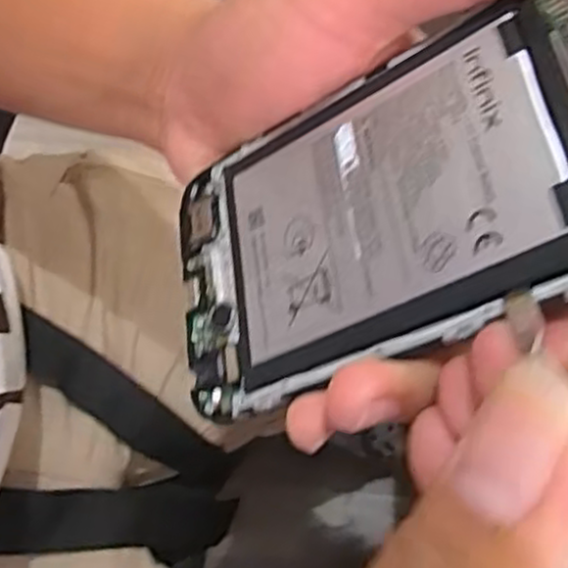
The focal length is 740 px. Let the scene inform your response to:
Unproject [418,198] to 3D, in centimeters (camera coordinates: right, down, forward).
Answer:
(3.1, -2.0, 16.4)

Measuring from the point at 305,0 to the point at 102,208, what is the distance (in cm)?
31.3

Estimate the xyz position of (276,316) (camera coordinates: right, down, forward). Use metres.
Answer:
(-0.001, 0.007, 0.187)

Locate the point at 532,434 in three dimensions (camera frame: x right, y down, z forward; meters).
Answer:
(0.035, 0.020, 0.104)

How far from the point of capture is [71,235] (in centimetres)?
45.8

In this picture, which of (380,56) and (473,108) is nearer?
(473,108)

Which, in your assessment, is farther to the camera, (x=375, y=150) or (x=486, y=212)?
(x=375, y=150)

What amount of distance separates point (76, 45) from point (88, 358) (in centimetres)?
23.1

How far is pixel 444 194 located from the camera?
16.0 cm

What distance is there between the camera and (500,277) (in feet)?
0.49

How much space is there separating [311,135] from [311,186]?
1.4 cm

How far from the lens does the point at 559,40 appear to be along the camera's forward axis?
5.87 inches

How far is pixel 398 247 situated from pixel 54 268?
1.064ft

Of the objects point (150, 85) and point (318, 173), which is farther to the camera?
point (150, 85)

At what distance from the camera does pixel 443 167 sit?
0.529 ft

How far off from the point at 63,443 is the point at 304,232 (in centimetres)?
28.7

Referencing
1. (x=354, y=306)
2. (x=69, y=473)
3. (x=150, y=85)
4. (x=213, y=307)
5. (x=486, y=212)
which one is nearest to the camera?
(x=486, y=212)

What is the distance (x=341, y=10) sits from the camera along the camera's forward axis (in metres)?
0.17

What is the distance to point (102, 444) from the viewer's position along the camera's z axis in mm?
441

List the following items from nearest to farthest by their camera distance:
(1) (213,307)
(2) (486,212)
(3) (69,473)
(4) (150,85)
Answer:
(2) (486,212)
(1) (213,307)
(4) (150,85)
(3) (69,473)

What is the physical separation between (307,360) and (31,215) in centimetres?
32.3

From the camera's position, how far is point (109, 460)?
17.52 inches

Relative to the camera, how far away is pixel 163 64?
0.23m
